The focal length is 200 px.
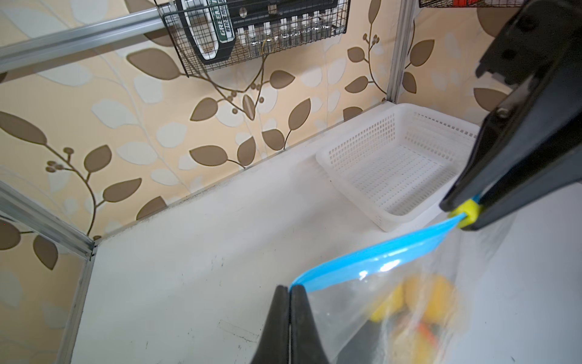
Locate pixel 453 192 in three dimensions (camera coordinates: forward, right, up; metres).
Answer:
(0.103, 0.083, -0.005)

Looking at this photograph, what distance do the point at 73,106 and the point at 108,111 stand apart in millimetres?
59

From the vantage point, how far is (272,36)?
41.1 centimetres

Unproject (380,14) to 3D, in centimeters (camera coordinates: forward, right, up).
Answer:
(66.6, 29.7, 51.5)

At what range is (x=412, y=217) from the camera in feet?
1.172

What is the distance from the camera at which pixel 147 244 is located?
558 millimetres

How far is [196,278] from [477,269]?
57.3cm

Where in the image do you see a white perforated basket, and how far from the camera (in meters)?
(400, 164), 0.580 meters

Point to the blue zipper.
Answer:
[378, 255]

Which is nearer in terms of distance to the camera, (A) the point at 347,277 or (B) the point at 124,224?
(A) the point at 347,277

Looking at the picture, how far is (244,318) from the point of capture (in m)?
0.393

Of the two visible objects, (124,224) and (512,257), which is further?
(124,224)

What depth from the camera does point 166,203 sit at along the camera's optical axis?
2.195 feet

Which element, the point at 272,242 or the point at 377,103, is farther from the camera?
the point at 377,103

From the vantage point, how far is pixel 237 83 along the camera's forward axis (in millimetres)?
574

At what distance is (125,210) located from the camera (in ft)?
2.037

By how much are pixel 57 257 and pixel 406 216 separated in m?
0.854

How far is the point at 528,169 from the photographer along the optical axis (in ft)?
0.304

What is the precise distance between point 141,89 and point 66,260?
487 millimetres
